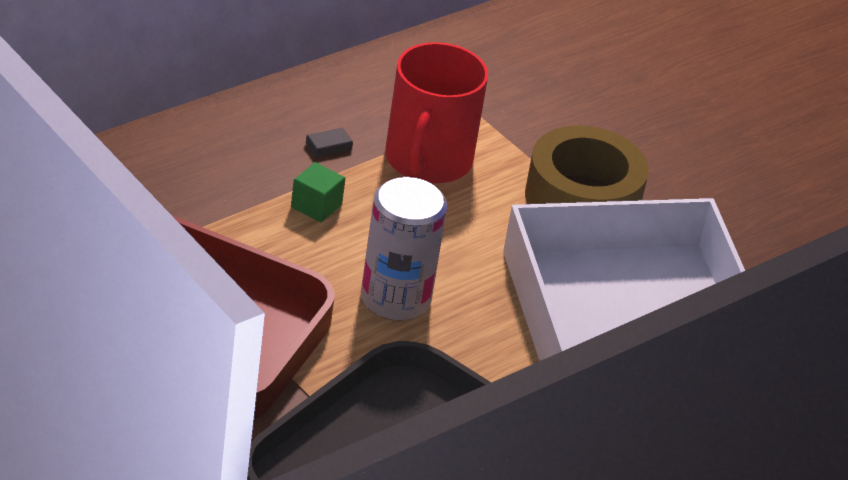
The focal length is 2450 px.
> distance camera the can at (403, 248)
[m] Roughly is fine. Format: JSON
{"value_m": 2.2}
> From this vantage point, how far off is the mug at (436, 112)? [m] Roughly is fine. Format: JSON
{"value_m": 2.4}
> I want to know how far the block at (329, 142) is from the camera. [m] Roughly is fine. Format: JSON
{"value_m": 2.4}
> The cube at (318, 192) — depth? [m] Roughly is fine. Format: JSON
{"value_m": 2.3}
